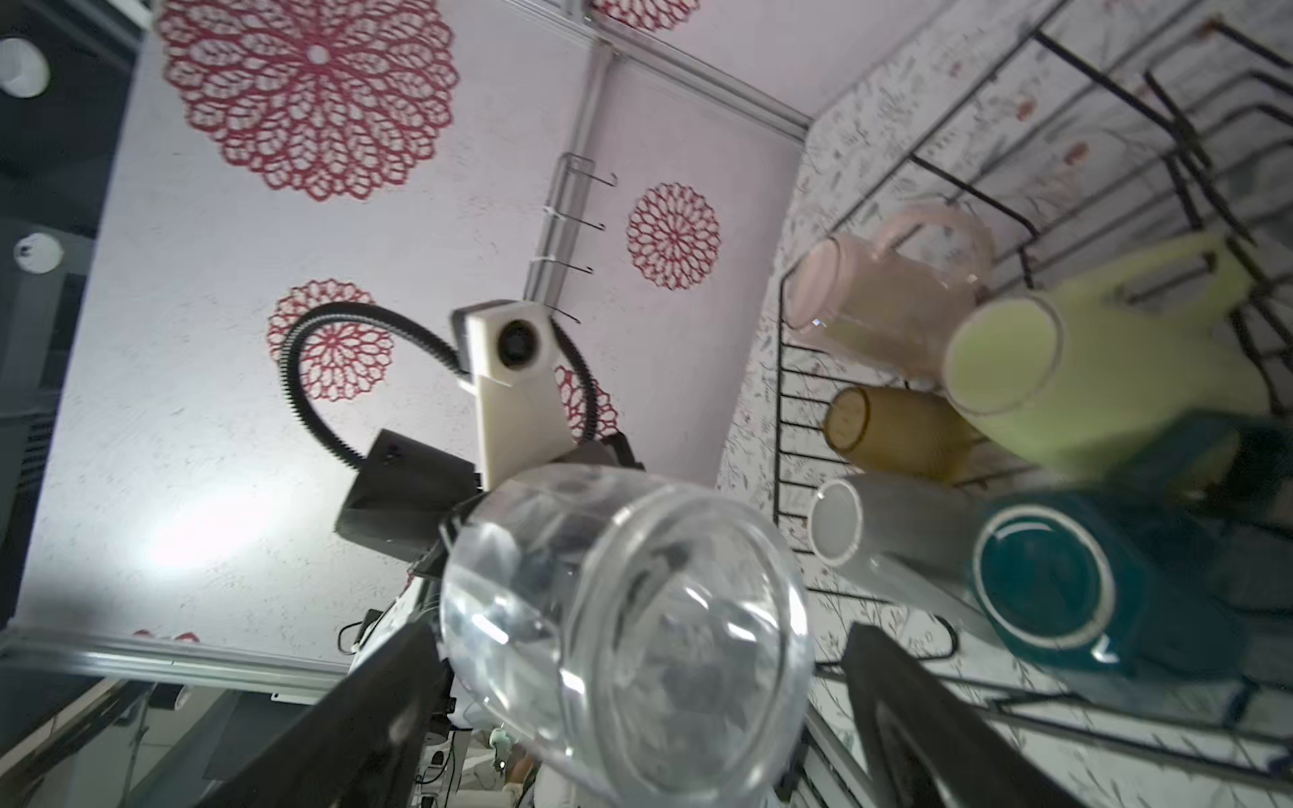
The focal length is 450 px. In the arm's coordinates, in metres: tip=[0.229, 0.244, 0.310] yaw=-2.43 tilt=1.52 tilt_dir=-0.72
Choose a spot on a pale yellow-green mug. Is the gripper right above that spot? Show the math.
Pale yellow-green mug: pixel (1071, 374)
Spot straight below the gripper: right of the picture
Error right in the picture ≈ 0.056 m, ignoring height (the point only appears left of the landing spot because of the viewpoint)
Error up in the picture ≈ 0.105 m
Picture right, in the arm's axes = (cos(yaw), sin(yaw)) = (cos(-2.43), sin(-2.43)) = (-0.757, -0.653)
Picture up, in the arm's axes = (-sin(yaw), cos(yaw)) = (0.653, -0.757)
Move = error right × picture right + error up × picture up = 0.056 × (-0.757, -0.653) + 0.105 × (0.653, -0.757) = (0.026, -0.116) m
Target = tip + move = (0.229, 0.244) + (0.026, -0.116) = (0.255, 0.128) m
Length of the move = √(0.026² + (-0.116)²) = 0.119 m
Lined up (within 0.02 m)? 0.119 ≥ 0.02, so no
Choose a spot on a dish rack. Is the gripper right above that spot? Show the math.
Dish rack: pixel (1030, 711)
Spot straight below the gripper: right of the picture
Error right in the picture ≈ -0.116 m
Error up in the picture ≈ 0.069 m
Picture right, in the arm's axes = (cos(yaw), sin(yaw)) = (cos(-2.43), sin(-2.43)) = (-0.757, -0.653)
Picture up, in the arm's axes = (-sin(yaw), cos(yaw)) = (0.653, -0.757)
Move = error right × picture right + error up × picture up = -0.116 × (-0.757, -0.653) + 0.069 × (0.653, -0.757) = (0.133, 0.024) m
Target = tip + move = (0.229, 0.244) + (0.133, 0.024) = (0.362, 0.268) m
Length of the move = √(0.133² + 0.024²) = 0.135 m
Lined up (within 0.02 m)? 0.135 ≥ 0.02, so no
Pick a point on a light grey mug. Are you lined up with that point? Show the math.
Light grey mug: pixel (891, 526)
Spot straight below the gripper: right of the picture
Error right in the picture ≈ -0.060 m
Error up in the picture ≈ 0.127 m
Picture right, in the arm's axes = (cos(yaw), sin(yaw)) = (cos(-2.43), sin(-2.43)) = (-0.757, -0.653)
Picture up, in the arm's axes = (-sin(yaw), cos(yaw)) = (0.653, -0.757)
Move = error right × picture right + error up × picture up = -0.060 × (-0.757, -0.653) + 0.127 × (0.653, -0.757) = (0.128, -0.057) m
Target = tip + move = (0.229, 0.244) + (0.128, -0.057) = (0.357, 0.187) m
Length of the move = √(0.128² + (-0.057)²) = 0.140 m
Lined up (within 0.02 m)? 0.140 ≥ 0.02, so no
